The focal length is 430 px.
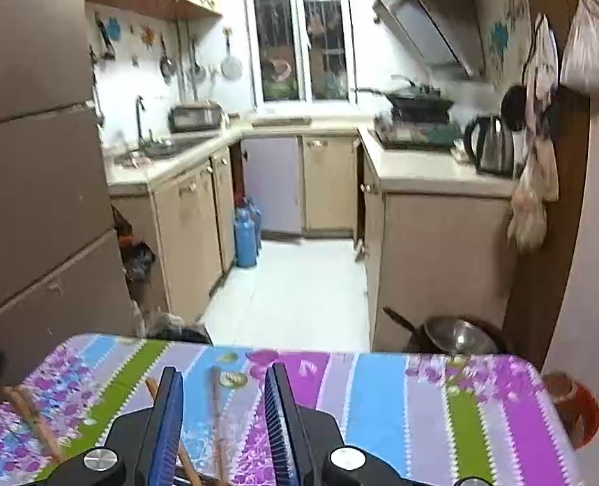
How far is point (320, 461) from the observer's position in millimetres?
79

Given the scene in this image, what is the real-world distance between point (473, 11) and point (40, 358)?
2.118m

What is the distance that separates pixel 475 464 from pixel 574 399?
886 mm

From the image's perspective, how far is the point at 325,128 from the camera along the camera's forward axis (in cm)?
277.4

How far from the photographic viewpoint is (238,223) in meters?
2.619

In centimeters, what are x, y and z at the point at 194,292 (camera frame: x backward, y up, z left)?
(-195.7, -23.0, 48.6)

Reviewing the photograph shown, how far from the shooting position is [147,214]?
1511 mm

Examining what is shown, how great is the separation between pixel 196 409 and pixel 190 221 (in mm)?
1445

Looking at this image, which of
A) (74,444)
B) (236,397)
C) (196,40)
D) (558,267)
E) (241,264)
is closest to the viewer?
(74,444)

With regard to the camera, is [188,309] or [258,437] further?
[188,309]

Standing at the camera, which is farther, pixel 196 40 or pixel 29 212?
pixel 196 40

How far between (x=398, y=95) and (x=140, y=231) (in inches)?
51.04

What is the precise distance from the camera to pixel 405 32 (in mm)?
2366

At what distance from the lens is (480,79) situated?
1.792 metres

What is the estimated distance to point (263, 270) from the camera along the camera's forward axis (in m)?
2.615

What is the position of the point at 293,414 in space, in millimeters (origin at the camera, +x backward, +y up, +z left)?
(-95, -40, 1)

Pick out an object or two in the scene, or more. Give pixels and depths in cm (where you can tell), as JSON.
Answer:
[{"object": "chopstick", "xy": [32, 421]}, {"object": "flowered tablecloth", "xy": [398, 411], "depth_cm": 51.1}]

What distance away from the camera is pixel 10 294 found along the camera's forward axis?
2.347ft
